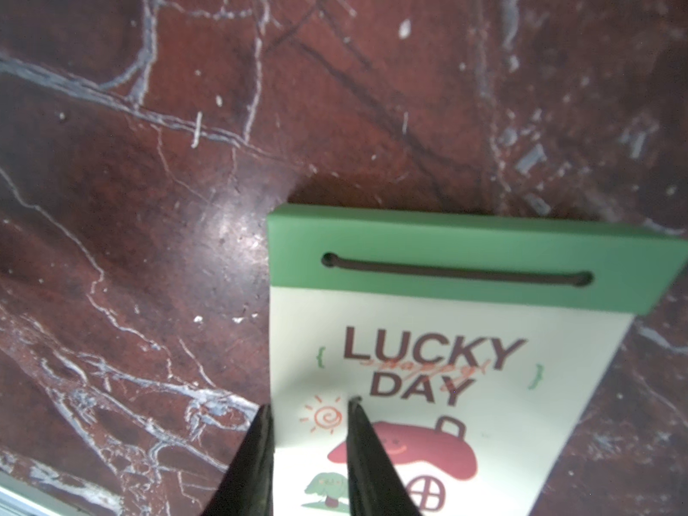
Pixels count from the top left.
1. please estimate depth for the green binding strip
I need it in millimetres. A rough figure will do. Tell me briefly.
Its depth is about 66 millimetres.
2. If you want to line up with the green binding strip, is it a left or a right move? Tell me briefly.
My answer: right.
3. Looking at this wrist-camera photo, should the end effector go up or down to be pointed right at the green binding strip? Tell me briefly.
In the picture, up.
